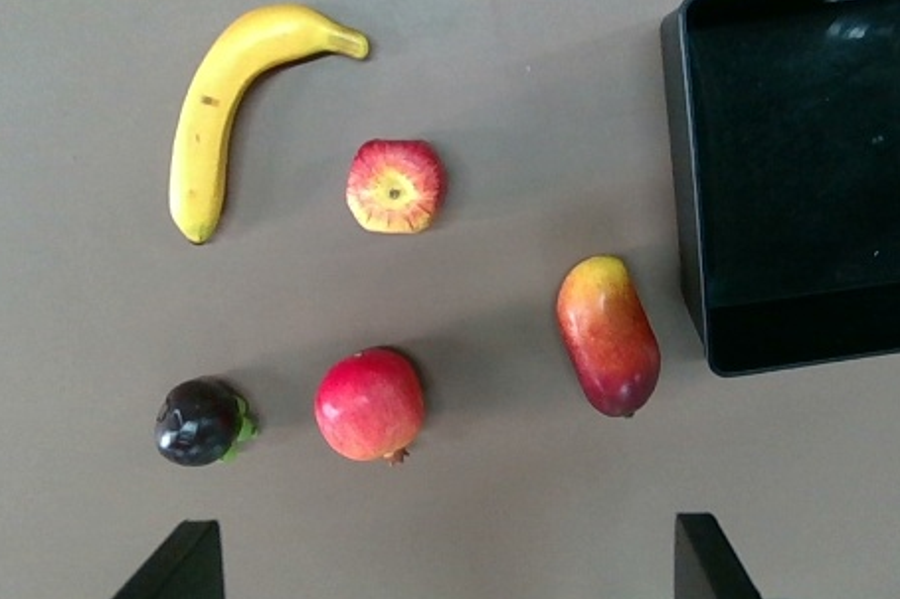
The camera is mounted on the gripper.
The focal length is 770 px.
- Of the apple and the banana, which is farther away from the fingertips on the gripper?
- the banana
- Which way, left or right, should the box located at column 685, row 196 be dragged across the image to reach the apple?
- left
